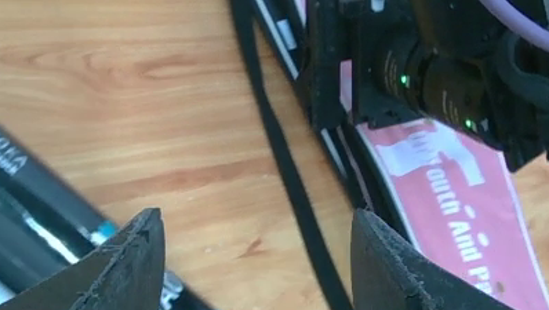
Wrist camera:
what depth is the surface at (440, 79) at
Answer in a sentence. The range from the camera to the surface at (440, 79) is 33.5 centimetres.
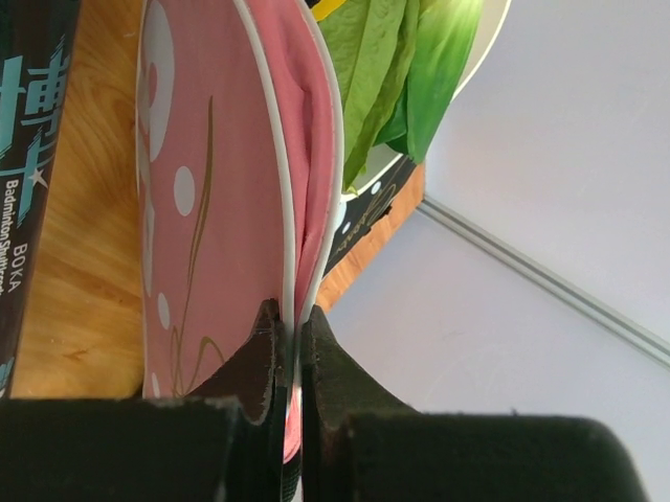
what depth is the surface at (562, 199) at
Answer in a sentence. The range from the camera to the surface at (562, 199) is 68.6 centimetres.
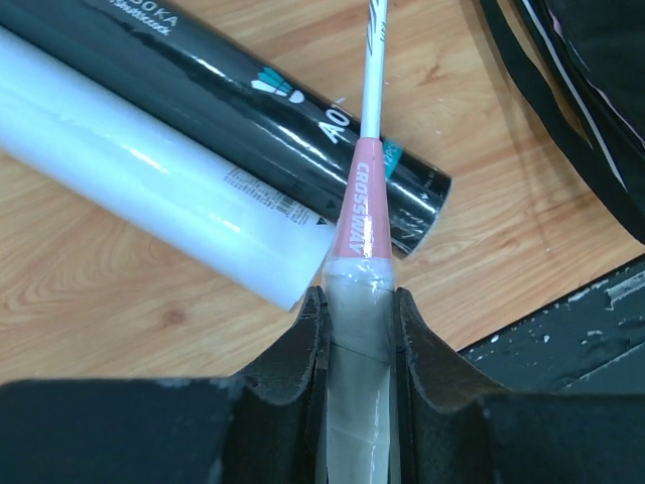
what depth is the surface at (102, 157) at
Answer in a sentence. The range from the camera to the surface at (102, 157) is 26.0 centimetres.
